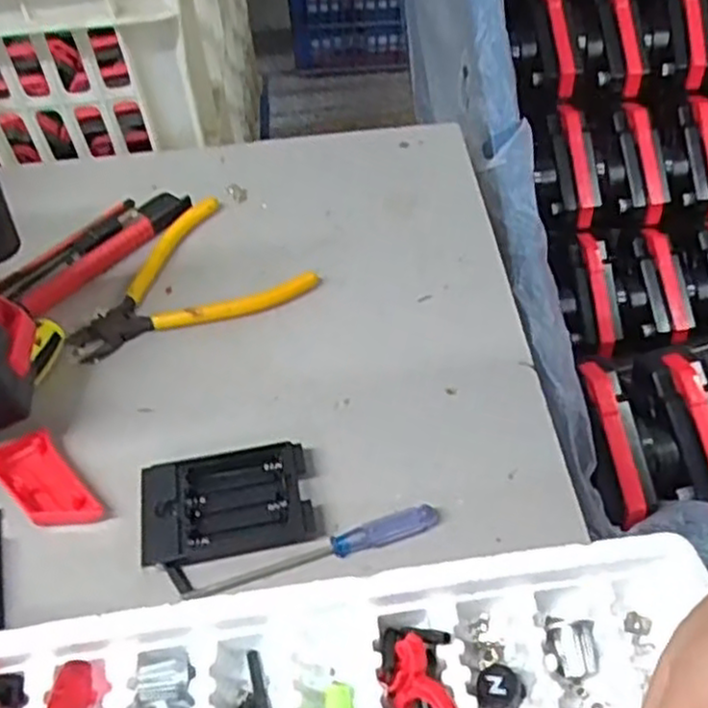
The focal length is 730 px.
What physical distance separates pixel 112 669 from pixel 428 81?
0.624 meters

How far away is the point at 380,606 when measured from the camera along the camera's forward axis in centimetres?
30.2

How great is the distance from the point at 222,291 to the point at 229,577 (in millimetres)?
200

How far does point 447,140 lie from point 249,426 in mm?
292

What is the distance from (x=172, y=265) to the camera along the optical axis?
1.597ft

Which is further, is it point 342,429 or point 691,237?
point 691,237

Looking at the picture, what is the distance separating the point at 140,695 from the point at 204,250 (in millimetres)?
293

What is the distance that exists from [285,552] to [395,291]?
189 millimetres

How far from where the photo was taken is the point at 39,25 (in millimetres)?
507

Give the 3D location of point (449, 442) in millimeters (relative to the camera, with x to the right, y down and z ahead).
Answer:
(51, 47, 392)

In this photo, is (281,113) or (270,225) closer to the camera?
(270,225)

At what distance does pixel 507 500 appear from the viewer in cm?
36.5

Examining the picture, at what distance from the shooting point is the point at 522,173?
56.5cm

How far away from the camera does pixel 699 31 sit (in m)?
0.830

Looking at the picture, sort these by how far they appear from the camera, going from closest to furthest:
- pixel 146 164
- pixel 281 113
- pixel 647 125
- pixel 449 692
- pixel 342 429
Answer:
1. pixel 449 692
2. pixel 342 429
3. pixel 146 164
4. pixel 647 125
5. pixel 281 113

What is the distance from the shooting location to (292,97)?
2002 mm

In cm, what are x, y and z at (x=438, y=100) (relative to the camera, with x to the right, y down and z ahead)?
(8.2, -24.8, 71.3)

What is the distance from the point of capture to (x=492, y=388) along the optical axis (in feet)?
1.350

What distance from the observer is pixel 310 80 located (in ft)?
6.742

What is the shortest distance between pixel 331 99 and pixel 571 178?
1.349 metres

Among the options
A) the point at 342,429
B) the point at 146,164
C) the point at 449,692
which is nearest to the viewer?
the point at 449,692

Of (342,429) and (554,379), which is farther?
(554,379)

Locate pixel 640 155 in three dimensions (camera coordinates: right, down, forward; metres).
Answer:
(0.323, -0.224, 0.824)
